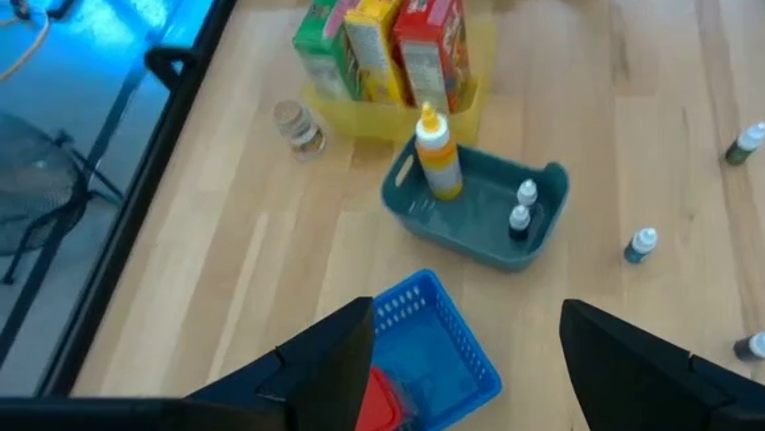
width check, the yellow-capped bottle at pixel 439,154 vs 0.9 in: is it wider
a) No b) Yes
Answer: b)
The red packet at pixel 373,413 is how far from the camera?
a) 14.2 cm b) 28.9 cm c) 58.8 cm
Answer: b)
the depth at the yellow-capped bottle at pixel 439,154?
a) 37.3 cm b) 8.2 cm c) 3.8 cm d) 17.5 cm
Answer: a)
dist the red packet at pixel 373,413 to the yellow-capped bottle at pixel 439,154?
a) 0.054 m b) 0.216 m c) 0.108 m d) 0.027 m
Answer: b)
